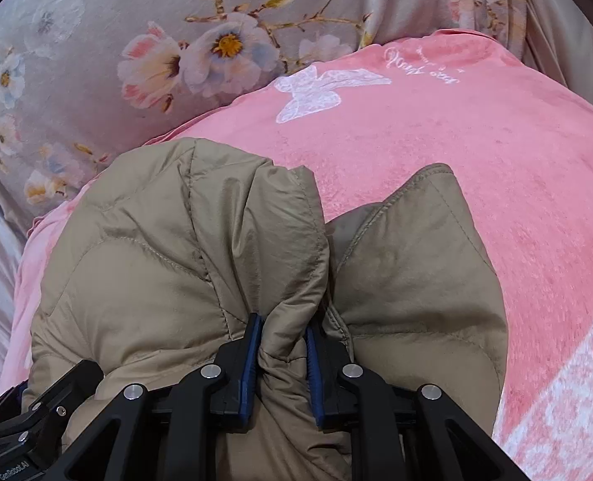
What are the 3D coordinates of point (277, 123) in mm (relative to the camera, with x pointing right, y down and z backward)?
(-28, -182, -371)

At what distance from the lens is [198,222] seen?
0.116 metres

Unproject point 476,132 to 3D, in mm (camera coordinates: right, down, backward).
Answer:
(181, -113, -196)

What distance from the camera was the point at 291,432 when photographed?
74 millimetres

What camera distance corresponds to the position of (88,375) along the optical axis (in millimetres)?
89

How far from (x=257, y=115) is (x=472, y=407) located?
0.490 meters

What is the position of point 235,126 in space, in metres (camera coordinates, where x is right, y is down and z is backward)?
(-0.110, -0.213, -0.435)

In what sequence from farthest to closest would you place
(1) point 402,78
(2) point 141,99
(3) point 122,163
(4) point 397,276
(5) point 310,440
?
(2) point 141,99 > (1) point 402,78 > (3) point 122,163 > (4) point 397,276 > (5) point 310,440

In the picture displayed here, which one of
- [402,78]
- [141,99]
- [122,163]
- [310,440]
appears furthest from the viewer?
[141,99]

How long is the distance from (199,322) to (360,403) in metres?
0.077

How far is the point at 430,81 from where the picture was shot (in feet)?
1.051

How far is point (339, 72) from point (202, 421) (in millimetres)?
586

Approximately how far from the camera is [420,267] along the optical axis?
91mm

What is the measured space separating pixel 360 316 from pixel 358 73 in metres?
0.522

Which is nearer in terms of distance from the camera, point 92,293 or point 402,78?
point 92,293

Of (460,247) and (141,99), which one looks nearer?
(460,247)

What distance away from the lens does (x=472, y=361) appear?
7.7 cm

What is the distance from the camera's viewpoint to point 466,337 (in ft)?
0.274

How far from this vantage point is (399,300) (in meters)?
0.094

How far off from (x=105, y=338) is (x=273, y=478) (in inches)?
3.85

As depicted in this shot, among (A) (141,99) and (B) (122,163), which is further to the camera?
(A) (141,99)

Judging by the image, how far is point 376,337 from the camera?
0.102 meters

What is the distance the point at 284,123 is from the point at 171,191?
0.288 m
